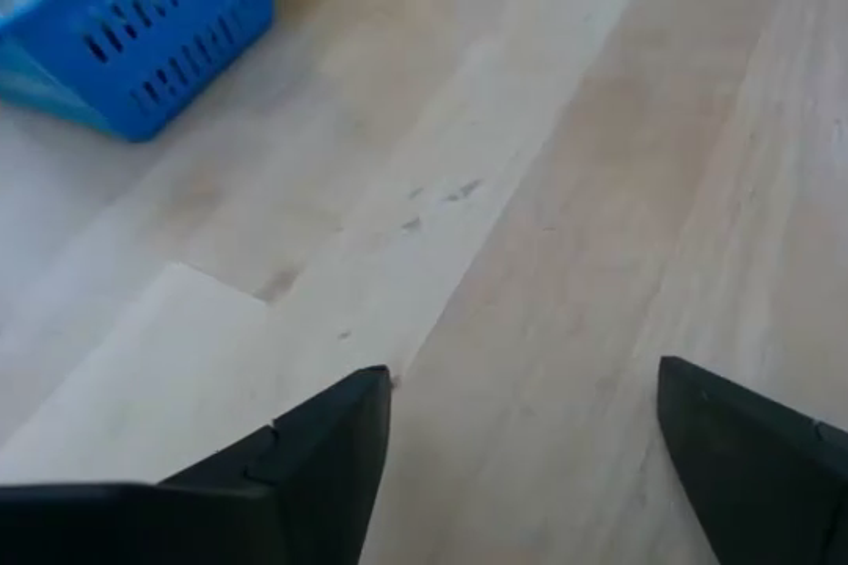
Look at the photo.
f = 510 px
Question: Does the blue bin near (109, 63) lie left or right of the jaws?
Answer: Left

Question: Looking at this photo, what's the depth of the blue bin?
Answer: 0.181 metres

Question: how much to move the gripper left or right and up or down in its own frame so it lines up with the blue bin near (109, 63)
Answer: 0.141 metres left / 0.070 metres up

